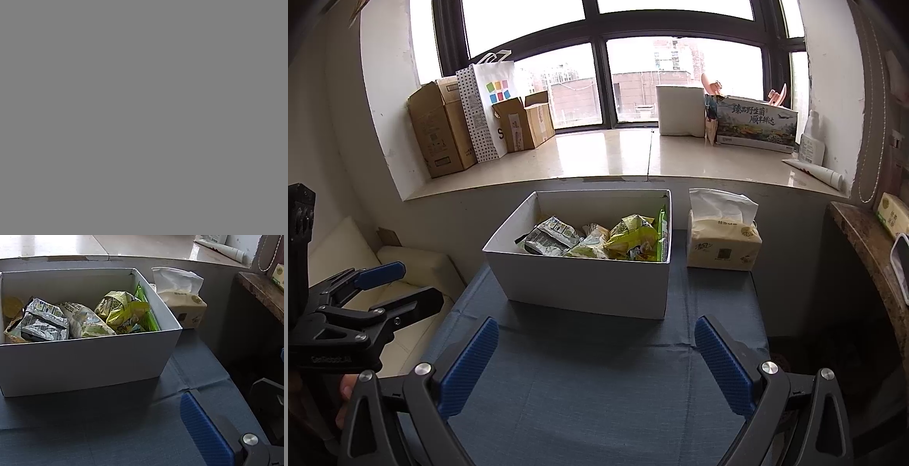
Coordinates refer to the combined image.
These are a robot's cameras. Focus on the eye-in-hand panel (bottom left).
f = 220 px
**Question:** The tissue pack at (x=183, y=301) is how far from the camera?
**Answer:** Approximately 50.4 cm.

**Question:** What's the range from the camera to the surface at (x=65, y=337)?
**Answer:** It's roughly 35.0 cm from the lens.

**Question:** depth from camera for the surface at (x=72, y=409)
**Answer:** Somewhere near 33.6 cm.

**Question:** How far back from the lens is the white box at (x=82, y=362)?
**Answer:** Maybe 31.4 cm.

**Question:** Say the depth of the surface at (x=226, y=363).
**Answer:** About 119.4 cm.

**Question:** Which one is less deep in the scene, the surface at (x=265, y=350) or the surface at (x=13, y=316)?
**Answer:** The surface at (x=13, y=316) is closer to the camera.

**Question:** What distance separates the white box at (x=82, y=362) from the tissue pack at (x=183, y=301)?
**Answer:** 29.2 cm or so.

